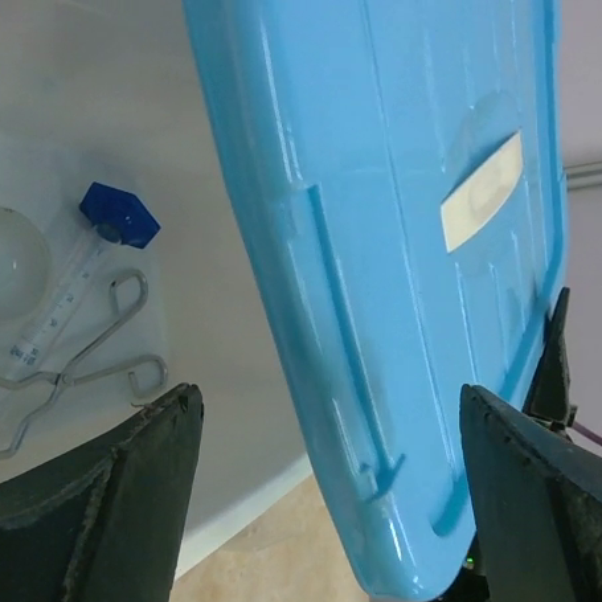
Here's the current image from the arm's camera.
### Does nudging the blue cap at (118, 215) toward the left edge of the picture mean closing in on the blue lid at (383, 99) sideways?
No

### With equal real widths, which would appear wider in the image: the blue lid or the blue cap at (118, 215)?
The blue lid

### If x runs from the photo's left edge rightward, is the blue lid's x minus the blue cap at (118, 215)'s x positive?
Yes

